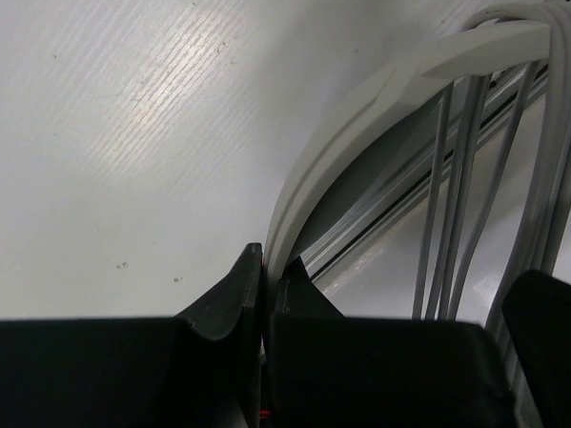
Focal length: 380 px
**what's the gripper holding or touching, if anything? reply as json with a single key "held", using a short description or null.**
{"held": "a curved, pale strip"}

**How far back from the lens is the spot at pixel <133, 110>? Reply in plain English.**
I'd estimate 224mm.

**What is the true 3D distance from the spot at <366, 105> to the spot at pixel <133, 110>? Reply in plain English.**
170mm or so.

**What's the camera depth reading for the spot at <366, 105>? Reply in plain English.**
Close to 101mm.

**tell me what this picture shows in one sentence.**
a close-up from a gripper's camera shows dark fingers at a curved pale strip, with some grey cable-like strands on the right and a light, speckled surface behind.

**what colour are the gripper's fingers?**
black

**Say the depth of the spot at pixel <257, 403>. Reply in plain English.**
About 102mm from the camera.

